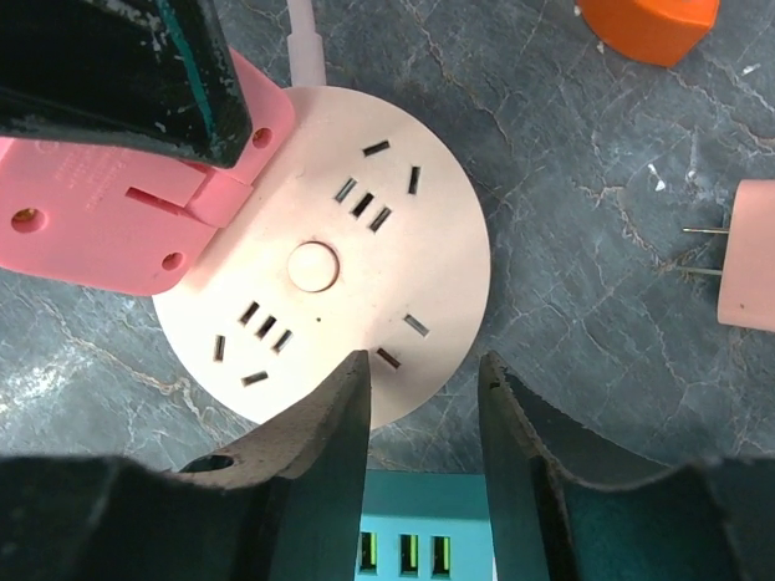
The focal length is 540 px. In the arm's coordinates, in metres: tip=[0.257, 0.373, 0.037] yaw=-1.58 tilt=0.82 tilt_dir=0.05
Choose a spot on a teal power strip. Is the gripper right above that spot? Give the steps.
Teal power strip: at (423, 554)
Going straight down, the gripper lands at: (425, 358)
Error right in the picture ~ 0.000 m
Error up in the picture ~ -0.058 m
Picture right, in the arm's axes = (cos(yaw), sin(yaw)) = (cos(-1.58), sin(-1.58)) = (-0.009, -1.000)
Picture up, in the arm's axes = (-sin(yaw), cos(yaw)) = (1.000, -0.009)
Move = error right * picture right + error up * picture up = 0.000 * (-0.009, -1.000) + (-0.058) * (1.000, -0.009) = (-0.058, 0.001) m
Target = tip + move = (0.257, 0.373) + (-0.058, 0.001) = (0.199, 0.374) m
Distance to move = sqrt((-0.058)**2 + 0.001**2) = 0.058 m
Lined up (within 0.02 m)? 0.058 >= 0.02, so no
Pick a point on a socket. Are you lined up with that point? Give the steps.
Socket: at (342, 268)
Going straight down, the gripper lands at: (425, 358)
Error right in the picture ~ -0.023 m
Error up in the picture ~ 0.026 m
Picture right, in the arm's axes = (cos(yaw), sin(yaw)) = (cos(-1.58), sin(-1.58)) = (-0.009, -1.000)
Picture up, in the arm's axes = (-sin(yaw), cos(yaw)) = (1.000, -0.009)
Move = error right * picture right + error up * picture up = -0.023 * (-0.009, -1.000) + 0.026 * (1.000, -0.009) = (0.026, 0.023) m
Target = tip + move = (0.257, 0.373) + (0.026, 0.023) = (0.283, 0.396) m
Distance to move = sqrt(0.026**2 + 0.023**2) = 0.035 m
Lined up (within 0.02 m)? 0.035 >= 0.02, so no
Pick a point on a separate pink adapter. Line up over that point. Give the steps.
Separate pink adapter: at (97, 217)
Going straight down, the gripper lands at: (425, 358)
Error right in the picture ~ -0.067 m
Error up in the picture ~ 0.037 m
Picture right, in the arm's axes = (cos(yaw), sin(yaw)) = (cos(-1.58), sin(-1.58)) = (-0.009, -1.000)
Picture up, in the arm's axes = (-sin(yaw), cos(yaw)) = (1.000, -0.009)
Move = error right * picture right + error up * picture up = -0.067 * (-0.009, -1.000) + 0.037 * (1.000, -0.009) = (0.038, 0.067) m
Target = tip + move = (0.257, 0.373) + (0.038, 0.067) = (0.295, 0.440) m
Distance to move = sqrt(0.038**2 + 0.067**2) = 0.077 m
Lined up before moving (within 0.02 m)? 0.077 >= 0.02, so no
